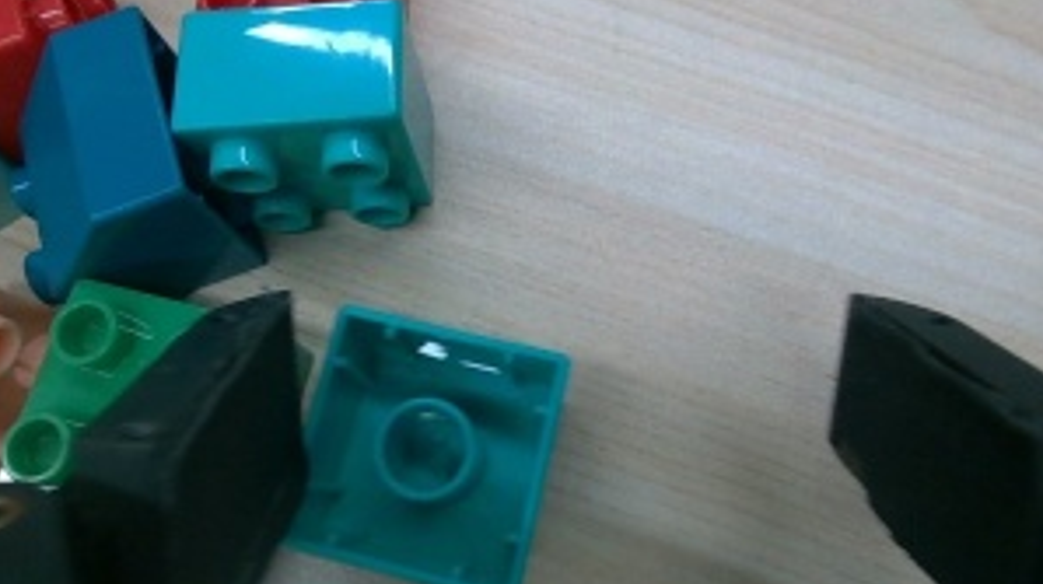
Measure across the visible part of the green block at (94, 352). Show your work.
Physical size ~ 2.7 cm
Edge pixels: (5, 457), (143, 295)
Apparent size = sqrt((143 - 5)**2 + (457 - 295)**2) = 213 px
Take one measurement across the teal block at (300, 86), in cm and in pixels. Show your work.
Physical size ~ 3.5 cm
Edge pixels: (298, 7), (306, 227)
Apparent size = sqrt((306 - 298)**2 + (227 - 7)**2) = 220 px
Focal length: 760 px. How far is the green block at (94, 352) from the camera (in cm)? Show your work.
Distance from the camera = focal length * physical size / apparent size = 760 * 2.7 / 213 = 9.6 cm
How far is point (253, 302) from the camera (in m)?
0.088
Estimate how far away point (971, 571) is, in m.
0.070
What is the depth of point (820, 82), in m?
0.133
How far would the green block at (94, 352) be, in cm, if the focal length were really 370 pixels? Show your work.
Distance from the camera = focal length * physical size / apparent size = 370 * 2.7 / 213 = 4.7 cm
